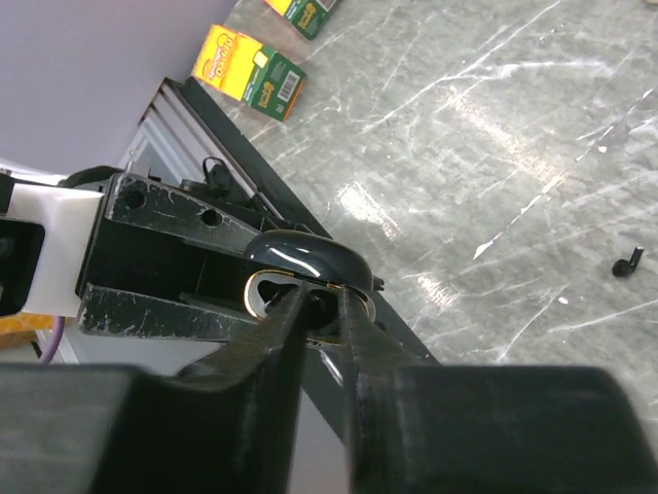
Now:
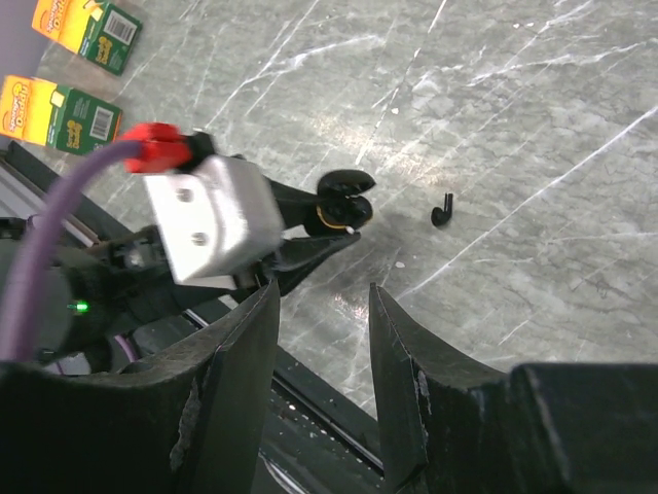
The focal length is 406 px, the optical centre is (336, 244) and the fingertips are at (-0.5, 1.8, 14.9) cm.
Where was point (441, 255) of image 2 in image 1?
[611, 304]
